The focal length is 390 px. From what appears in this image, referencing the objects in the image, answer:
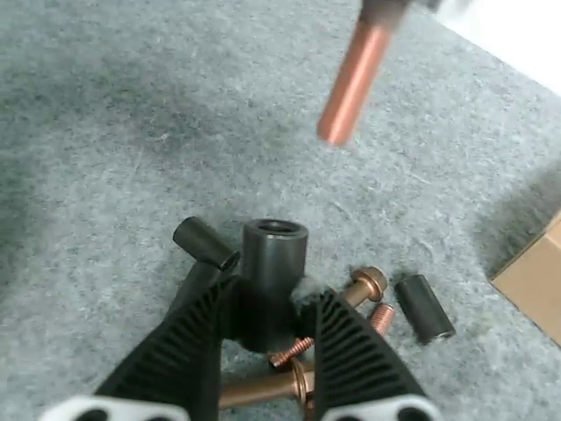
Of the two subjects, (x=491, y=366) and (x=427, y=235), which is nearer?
(x=491, y=366)

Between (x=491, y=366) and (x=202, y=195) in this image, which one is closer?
(x=491, y=366)

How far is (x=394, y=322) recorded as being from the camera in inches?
8.32

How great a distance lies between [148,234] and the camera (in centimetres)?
22.2

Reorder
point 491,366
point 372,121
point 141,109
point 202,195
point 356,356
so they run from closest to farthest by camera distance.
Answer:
point 356,356 → point 491,366 → point 202,195 → point 141,109 → point 372,121

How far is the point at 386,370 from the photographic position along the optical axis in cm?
8.7

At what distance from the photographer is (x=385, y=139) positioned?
313 mm

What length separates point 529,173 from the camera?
0.316 m

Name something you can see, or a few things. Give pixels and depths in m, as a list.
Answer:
- black sleeve [273,263]: 0.108 m

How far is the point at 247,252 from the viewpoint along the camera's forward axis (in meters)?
0.111

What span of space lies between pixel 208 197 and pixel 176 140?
0.180ft

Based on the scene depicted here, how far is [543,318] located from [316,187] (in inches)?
5.93

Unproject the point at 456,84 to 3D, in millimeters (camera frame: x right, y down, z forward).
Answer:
(160, -122, 386)

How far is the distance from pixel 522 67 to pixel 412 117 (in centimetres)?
18.5

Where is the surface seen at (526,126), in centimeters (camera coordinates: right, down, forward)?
(21.3, -7.6, 35.9)

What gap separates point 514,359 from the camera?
0.684 feet

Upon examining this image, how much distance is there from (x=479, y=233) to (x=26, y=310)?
26.3 centimetres

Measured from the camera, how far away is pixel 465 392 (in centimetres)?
19.3
